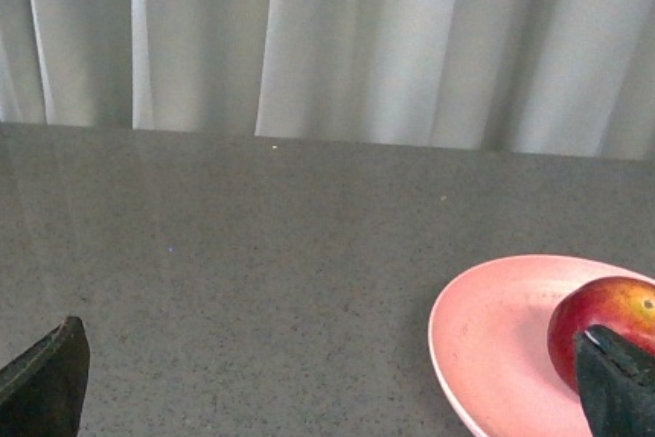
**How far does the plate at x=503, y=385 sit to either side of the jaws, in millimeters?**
147 mm right.

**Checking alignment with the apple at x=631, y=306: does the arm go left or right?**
Right.

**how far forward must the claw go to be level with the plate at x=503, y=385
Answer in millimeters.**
About 215 mm.

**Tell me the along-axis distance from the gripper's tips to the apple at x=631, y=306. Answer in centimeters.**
About 21.0 cm.

